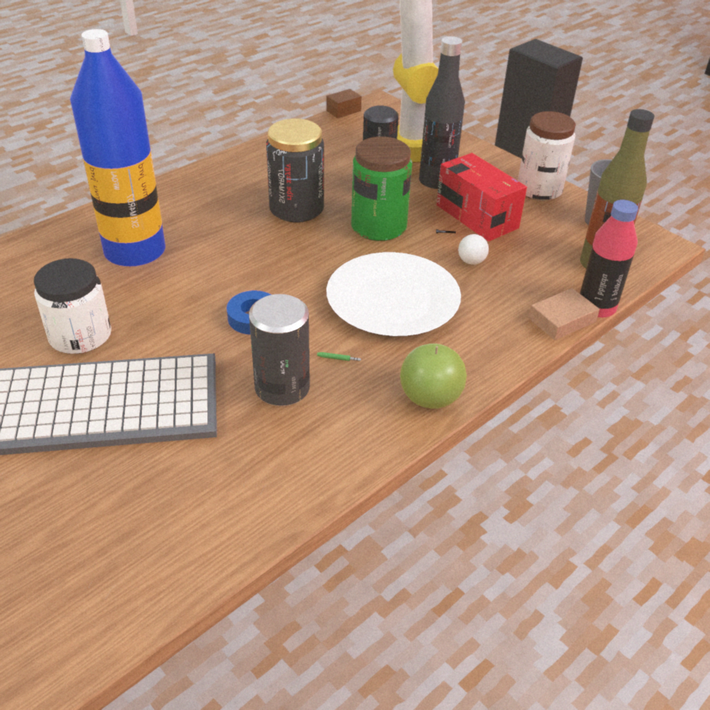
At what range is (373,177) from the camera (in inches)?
45.31

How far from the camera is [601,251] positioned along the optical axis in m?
1.05

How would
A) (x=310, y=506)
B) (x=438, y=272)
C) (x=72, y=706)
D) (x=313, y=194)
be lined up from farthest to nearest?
(x=313, y=194), (x=438, y=272), (x=310, y=506), (x=72, y=706)

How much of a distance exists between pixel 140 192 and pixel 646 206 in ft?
7.13

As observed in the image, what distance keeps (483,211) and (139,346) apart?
532mm

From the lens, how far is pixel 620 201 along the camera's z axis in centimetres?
103.0

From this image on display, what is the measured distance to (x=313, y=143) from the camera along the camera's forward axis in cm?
117.9

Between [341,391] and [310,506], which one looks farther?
[341,391]

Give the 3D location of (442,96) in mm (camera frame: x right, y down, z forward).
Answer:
(132, -388, 1241)

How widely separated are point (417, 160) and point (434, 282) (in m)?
0.34

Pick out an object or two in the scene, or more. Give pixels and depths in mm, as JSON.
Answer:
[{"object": "plate", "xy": [393, 294], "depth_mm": 1128}]

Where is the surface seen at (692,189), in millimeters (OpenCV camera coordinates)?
(1194, -584, 2920)

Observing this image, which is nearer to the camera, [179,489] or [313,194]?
[179,489]

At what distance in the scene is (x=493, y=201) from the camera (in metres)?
1.19

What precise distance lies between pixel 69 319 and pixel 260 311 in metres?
0.25

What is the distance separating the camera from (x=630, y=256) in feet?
3.44

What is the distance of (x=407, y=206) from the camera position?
121.5 cm

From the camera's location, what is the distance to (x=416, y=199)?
1317mm
